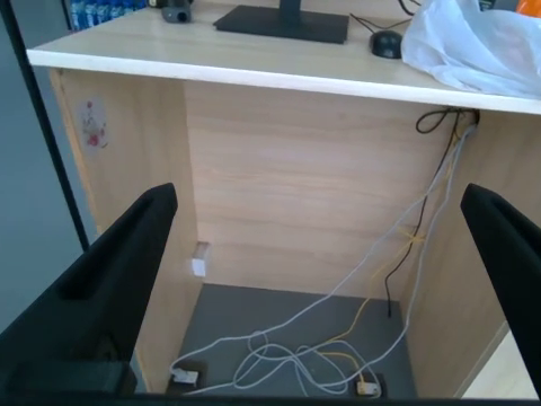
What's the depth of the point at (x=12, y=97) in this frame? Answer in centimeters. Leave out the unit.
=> 243.6
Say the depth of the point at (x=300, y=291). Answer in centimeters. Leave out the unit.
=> 134.7
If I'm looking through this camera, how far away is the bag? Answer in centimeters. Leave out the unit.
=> 38.1
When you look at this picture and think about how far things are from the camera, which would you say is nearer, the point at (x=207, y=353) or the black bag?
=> not in this picture
